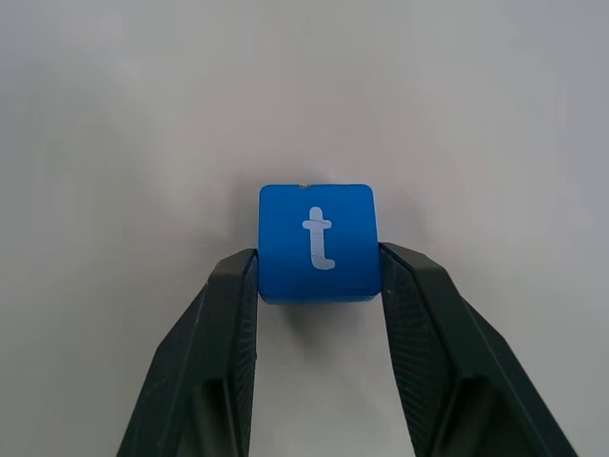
Compare pixel (564, 442) with pixel (270, 226): which one is closer to the camera? Reply in plain English.
Looking at pixel (564, 442) and pixel (270, 226), the camera sits closer to pixel (564, 442).
What's the range from the camera to pixel (432, 206), in cm? Reply in plain English.
The photo places pixel (432, 206) at a depth of 12.3 centimeters.
Need to know if pixel (320, 233) is further from the camera than pixel (458, 415). (Y/N)
Y.
What is the depth value of pixel (292, 345), in cm? Reply in plain English.
The distance between the lens and pixel (292, 345) is 10.0 centimeters.
From where this photo was taken, how far away is pixel (375, 232), in cm? Reply in plain English.
From the viewpoint of this photo, pixel (375, 232) is 9.9 centimeters away.
Pixel (292, 345) to pixel (564, 442), how far, in cm? Reply in plain English.
In the real scene, pixel (292, 345) and pixel (564, 442) are separated by 6.1 centimeters, point to point.
